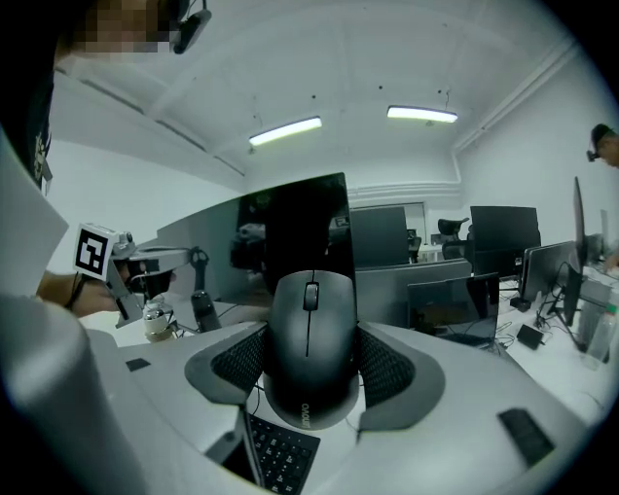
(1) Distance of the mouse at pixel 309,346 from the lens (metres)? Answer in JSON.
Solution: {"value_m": 0.07}
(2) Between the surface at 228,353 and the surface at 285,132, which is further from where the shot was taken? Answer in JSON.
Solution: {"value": "surface at 285,132"}
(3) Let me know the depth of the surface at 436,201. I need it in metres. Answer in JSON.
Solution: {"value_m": 2.89}
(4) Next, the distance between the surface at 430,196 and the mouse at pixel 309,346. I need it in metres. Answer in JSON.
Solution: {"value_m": 4.28}
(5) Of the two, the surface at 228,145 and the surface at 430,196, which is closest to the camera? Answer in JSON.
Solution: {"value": "surface at 228,145"}
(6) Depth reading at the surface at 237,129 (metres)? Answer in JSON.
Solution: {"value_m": 2.32}
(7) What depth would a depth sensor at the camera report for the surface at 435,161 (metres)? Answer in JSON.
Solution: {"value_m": 2.51}
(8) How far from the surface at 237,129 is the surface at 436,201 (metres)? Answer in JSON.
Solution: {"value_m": 4.77}
